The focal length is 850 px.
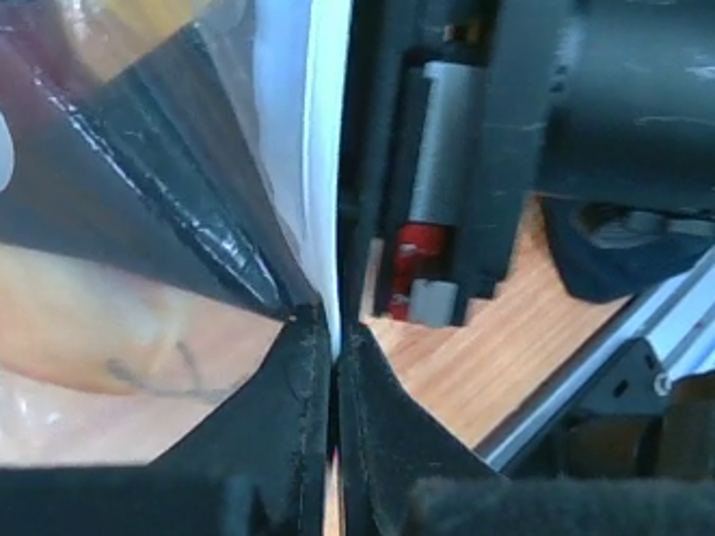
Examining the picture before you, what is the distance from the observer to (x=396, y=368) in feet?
1.46

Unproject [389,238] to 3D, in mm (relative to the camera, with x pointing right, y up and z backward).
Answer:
(5, 5, -138)

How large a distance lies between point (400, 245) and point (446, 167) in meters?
0.02

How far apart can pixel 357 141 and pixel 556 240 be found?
15.88 inches

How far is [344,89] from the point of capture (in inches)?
5.19

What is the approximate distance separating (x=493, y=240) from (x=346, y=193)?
0.03m

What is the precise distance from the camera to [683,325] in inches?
23.27

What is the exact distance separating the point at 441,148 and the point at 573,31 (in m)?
0.03

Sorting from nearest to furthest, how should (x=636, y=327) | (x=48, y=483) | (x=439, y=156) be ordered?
(x=48, y=483) < (x=439, y=156) < (x=636, y=327)

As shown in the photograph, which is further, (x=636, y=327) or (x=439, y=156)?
(x=636, y=327)

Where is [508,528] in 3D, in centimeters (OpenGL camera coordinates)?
(0.6, -1.0, -3.4)

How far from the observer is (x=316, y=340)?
127 mm

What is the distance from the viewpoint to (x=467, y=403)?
1.539ft

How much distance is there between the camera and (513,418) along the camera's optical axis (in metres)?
0.49

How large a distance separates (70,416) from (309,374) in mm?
260

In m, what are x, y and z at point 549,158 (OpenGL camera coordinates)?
(0.032, 0.018, -0.141)

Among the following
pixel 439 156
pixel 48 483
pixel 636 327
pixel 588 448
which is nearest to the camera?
pixel 48 483

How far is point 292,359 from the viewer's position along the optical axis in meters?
0.12

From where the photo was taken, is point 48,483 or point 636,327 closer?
point 48,483

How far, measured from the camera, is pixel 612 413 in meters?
0.49

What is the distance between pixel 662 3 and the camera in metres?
0.13
